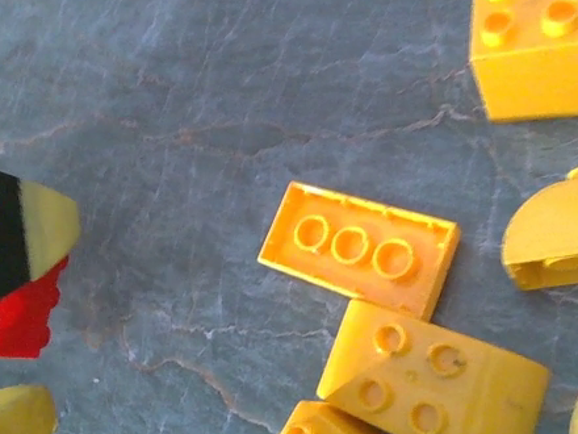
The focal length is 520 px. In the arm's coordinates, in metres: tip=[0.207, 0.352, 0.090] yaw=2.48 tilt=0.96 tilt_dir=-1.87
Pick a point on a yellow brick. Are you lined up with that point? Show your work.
Yellow brick: pixel (533, 15)
Going straight down, the gripper lands at: (406, 422)
Gap right in the picture ≈ 0.051 m
Gap up in the picture ≈ 0.102 m
Picture right, in the arm's axes = (cos(yaw), sin(yaw)) = (cos(2.48), sin(2.48)) = (-0.789, 0.614)
Picture up, in the arm's axes = (-sin(yaw), cos(yaw)) = (-0.614, -0.789)
Move = gap right × picture right + gap up × picture up = 0.051 × (-0.789, 0.614) + 0.102 × (-0.614, -0.789) = (-0.103, -0.049) m
Goal = tip + move = (0.207, 0.352) + (-0.103, -0.049) = (0.104, 0.303) m
Distance to move = √((-0.103)² + (-0.049)²) = 0.114 m
Lined up (within 0.02 m)? 0.114 ≥ 0.02, so no
